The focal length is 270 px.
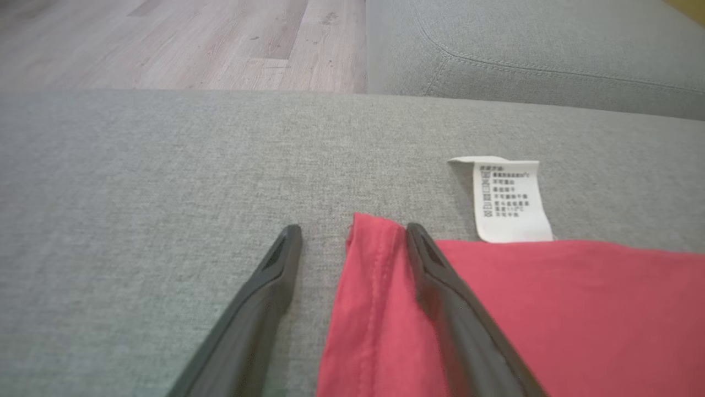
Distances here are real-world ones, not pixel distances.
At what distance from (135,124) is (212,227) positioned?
0.090 meters

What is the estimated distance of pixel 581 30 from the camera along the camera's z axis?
0.312 meters

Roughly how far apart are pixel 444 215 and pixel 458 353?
0.059m

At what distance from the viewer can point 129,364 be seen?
2.89 inches

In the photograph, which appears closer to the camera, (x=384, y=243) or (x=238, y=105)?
(x=384, y=243)

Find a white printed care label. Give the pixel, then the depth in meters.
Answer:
[509, 200], 0.113 meters

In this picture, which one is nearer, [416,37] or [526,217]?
[526,217]

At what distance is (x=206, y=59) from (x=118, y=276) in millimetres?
1010

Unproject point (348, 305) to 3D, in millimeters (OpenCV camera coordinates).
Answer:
(-1, 29, 83)

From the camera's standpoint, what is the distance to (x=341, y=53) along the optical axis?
935 mm

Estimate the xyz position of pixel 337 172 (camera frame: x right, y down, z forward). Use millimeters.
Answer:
(-7, -18, 123)

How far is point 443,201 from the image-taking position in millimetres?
116

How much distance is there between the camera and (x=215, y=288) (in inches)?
3.44

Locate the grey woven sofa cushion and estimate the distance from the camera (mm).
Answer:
[137, 182], 115 mm

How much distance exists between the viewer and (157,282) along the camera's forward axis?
8.8 cm

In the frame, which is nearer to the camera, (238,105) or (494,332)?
(494,332)

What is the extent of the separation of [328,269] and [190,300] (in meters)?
0.045

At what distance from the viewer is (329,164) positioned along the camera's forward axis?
0.414ft

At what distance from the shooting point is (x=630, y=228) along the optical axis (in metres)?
0.110
